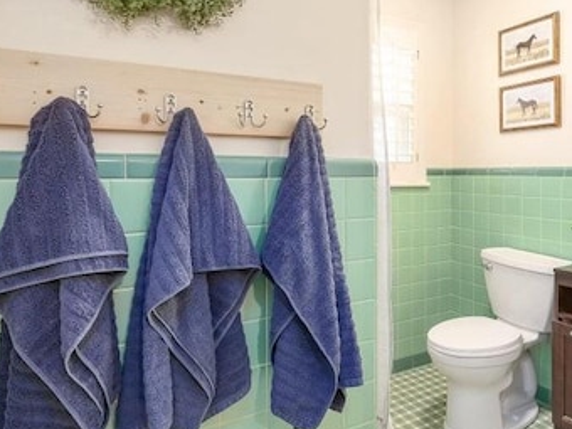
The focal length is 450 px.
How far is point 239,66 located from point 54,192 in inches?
18.6

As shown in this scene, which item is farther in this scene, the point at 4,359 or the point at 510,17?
the point at 510,17

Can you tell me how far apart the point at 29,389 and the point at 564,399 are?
2.00 metres

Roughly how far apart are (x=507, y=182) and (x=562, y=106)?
0.50 m

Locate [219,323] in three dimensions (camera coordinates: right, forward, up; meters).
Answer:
(-0.14, 0.98, -0.23)

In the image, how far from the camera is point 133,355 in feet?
2.98

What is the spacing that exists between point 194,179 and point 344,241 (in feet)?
1.50

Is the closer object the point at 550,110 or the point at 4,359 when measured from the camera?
the point at 4,359

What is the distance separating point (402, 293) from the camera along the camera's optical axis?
269cm

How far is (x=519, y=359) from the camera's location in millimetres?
2169

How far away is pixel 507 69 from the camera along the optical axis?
2405 millimetres

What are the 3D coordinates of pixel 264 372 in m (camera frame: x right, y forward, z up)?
(-0.05, 1.10, -0.37)

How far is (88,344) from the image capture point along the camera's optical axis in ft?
2.59

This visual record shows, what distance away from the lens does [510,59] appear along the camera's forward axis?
93.8 inches

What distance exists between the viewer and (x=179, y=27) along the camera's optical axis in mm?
935

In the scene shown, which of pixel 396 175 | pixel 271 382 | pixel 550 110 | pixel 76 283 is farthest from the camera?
pixel 396 175

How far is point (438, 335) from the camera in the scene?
6.87ft

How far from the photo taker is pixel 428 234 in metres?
2.76

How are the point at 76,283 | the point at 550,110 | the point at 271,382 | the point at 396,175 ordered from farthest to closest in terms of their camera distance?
the point at 396,175 > the point at 550,110 > the point at 271,382 > the point at 76,283

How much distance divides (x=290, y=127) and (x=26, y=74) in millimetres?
538

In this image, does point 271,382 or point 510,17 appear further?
point 510,17

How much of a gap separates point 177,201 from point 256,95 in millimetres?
319

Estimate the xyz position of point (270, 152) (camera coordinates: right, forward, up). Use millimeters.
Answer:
(-35, 1067, 152)
